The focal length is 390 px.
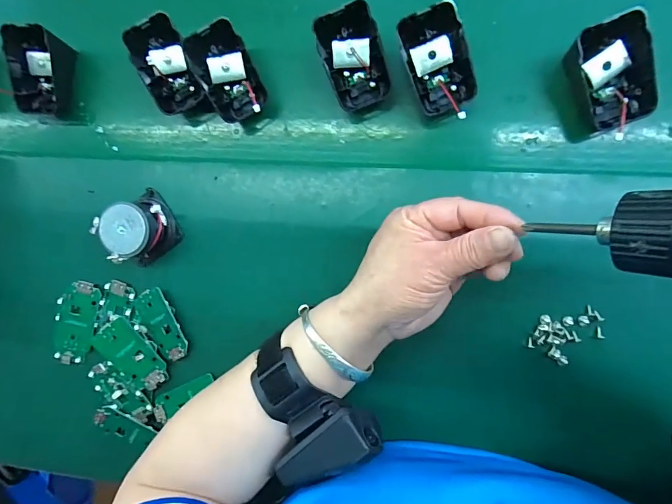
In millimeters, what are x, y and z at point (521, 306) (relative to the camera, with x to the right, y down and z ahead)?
(149, 43, 312)

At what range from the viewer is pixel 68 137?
35.4 cm

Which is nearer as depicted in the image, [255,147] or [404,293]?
[404,293]

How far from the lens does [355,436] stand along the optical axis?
228mm

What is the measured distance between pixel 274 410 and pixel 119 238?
0.183 meters

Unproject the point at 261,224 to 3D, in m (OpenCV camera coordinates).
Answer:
(-0.062, -0.023, 0.324)

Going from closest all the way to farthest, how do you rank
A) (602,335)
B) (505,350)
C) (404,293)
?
(404,293) < (602,335) < (505,350)

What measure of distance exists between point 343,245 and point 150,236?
153mm

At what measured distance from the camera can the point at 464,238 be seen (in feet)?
0.707

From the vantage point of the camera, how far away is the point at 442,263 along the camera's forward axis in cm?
21.8

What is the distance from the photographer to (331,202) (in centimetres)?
31.3

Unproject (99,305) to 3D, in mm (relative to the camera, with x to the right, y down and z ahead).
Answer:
(-212, 48, 347)

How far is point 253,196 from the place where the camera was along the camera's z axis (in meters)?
0.323

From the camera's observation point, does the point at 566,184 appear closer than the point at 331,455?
No

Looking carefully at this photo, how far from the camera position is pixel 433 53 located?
0.943ft

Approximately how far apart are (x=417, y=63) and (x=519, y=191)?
123 mm

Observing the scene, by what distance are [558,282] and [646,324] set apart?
2.31 inches

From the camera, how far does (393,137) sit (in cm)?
31.4

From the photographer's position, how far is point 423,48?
287mm

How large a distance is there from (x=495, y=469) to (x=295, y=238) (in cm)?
21.9

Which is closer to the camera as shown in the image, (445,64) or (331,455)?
(331,455)

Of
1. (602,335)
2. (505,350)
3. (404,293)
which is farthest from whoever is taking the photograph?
(505,350)

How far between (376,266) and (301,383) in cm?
8.7
